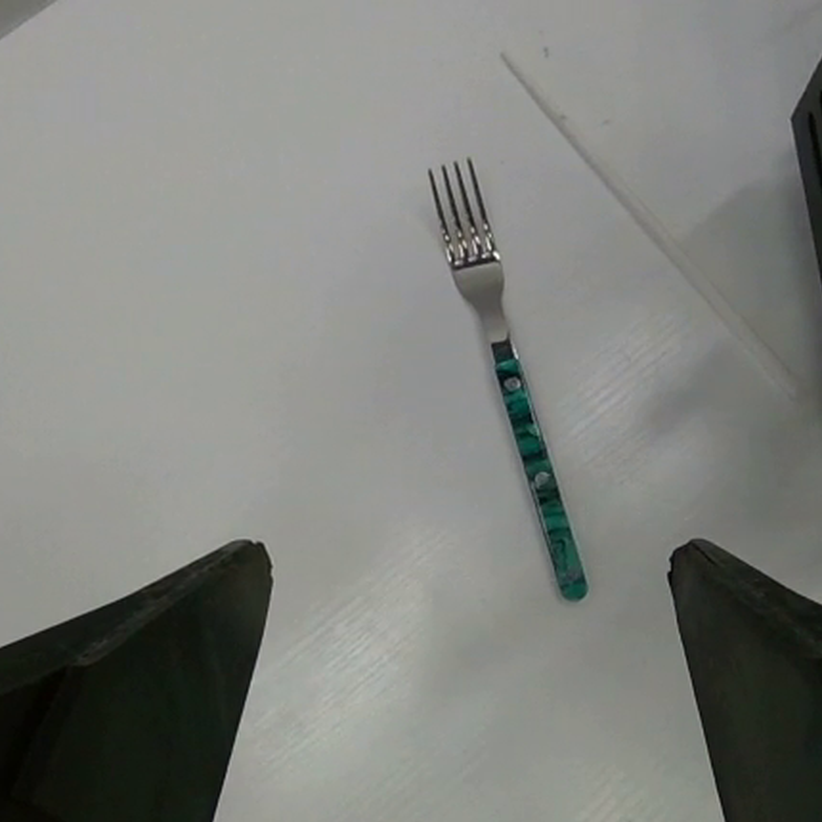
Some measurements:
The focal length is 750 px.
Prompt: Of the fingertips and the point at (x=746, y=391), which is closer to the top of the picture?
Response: The point at (x=746, y=391) is nearer the top of the picture than the fingertips.

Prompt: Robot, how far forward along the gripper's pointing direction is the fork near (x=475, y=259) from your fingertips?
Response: 0.231 m in the pointing direction.

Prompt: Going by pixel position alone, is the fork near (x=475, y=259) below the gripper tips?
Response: No.

